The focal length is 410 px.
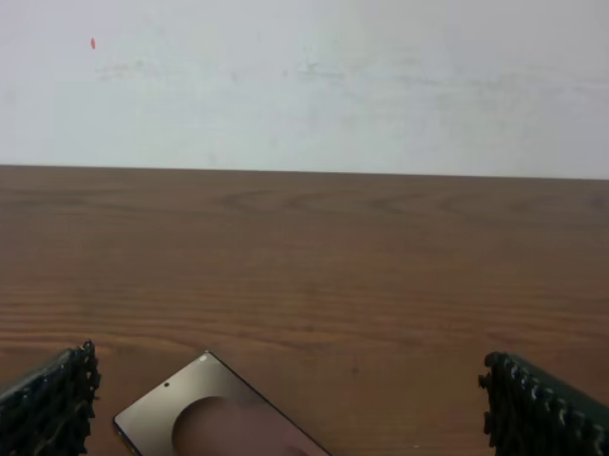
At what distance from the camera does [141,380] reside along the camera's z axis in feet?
0.93

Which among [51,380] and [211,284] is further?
[211,284]

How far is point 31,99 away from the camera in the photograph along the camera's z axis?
1.739ft

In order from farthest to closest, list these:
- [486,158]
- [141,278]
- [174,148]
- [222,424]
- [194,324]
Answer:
1. [486,158]
2. [174,148]
3. [141,278]
4. [194,324]
5. [222,424]

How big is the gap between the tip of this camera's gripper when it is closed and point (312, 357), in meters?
0.23

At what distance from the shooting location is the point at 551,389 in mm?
74

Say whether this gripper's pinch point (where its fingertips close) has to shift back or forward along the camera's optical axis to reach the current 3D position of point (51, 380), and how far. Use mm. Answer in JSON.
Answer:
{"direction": "back", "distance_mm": 18}

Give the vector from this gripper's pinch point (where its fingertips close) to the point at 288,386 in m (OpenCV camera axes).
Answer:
(-0.010, 0.078, 0.194)

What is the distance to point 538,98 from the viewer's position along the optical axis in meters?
0.61

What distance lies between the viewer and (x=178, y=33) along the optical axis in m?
0.51

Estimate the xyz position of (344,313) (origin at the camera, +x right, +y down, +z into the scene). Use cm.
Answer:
(3.5, 7.4, 35.9)

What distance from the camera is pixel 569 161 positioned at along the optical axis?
2.197 feet

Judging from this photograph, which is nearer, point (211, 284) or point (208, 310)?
point (208, 310)

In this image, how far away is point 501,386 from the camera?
0.09 m

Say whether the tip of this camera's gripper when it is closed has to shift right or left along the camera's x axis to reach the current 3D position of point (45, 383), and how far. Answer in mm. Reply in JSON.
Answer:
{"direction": "left", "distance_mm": 47}

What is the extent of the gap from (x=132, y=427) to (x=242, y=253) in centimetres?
20.6

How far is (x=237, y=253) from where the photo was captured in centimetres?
42.3

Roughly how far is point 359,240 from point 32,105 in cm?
45.9

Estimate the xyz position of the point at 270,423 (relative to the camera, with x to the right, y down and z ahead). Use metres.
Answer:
(-0.021, 0.120, 0.252)

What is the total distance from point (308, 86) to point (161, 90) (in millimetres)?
196

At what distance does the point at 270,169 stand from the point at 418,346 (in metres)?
0.37

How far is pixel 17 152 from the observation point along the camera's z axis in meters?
0.56

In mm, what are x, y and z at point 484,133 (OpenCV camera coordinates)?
(273, -144, 627)

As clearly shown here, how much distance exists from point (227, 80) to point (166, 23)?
0.10m

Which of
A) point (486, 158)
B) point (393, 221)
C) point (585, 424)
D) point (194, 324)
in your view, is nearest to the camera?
point (585, 424)

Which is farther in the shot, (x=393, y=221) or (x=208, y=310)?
(x=393, y=221)

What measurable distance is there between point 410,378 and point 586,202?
0.47 m
